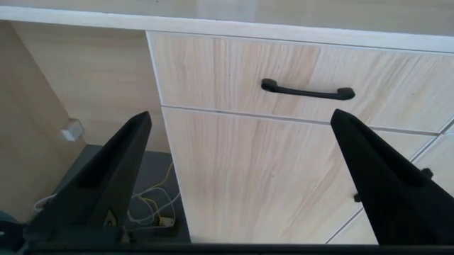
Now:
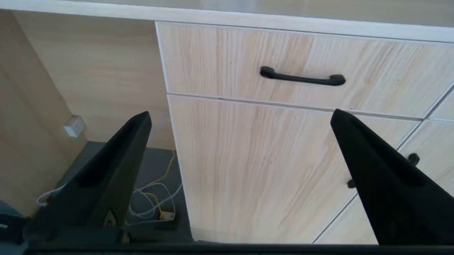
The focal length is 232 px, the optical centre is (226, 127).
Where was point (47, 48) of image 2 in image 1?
[44, 51]
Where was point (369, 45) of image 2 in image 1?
[383, 57]
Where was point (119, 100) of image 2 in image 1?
[118, 104]
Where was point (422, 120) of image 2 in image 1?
[437, 134]
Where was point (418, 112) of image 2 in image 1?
[433, 126]
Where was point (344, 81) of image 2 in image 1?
[353, 95]
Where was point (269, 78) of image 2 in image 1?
[271, 92]
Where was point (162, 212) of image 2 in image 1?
[161, 218]
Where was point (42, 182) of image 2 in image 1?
[40, 187]
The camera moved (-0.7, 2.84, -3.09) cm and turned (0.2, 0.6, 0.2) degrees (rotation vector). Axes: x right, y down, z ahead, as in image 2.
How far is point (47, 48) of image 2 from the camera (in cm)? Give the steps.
Same point in image 1: (44, 51)
Lens distortion: small
Corrected for the turn = (44, 51) rotated by (-0.2, -0.6, -0.2) degrees = (40, 52)
Disparity in x = 40 - 47 = -7 px, too small to triangulate
Depth by eye ≈ 95.7 cm
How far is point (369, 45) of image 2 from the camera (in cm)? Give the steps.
Same point in image 1: (383, 57)
Lens distortion: small
Corrected for the turn = (383, 57) rotated by (-0.2, -0.6, -0.2) degrees = (379, 58)
Disparity in y = 58 - 45 = 13 px
Pixels from centre = 58 - 127 = -69 px
Depth = (focal length × move down - pixels from centre × move ahead) / disparity = (232 × 2.84 - (-69) × (-3.09)) / 13 = (658.88 - 213.21) / 13 = 445.67 / 13 = 34.3 cm
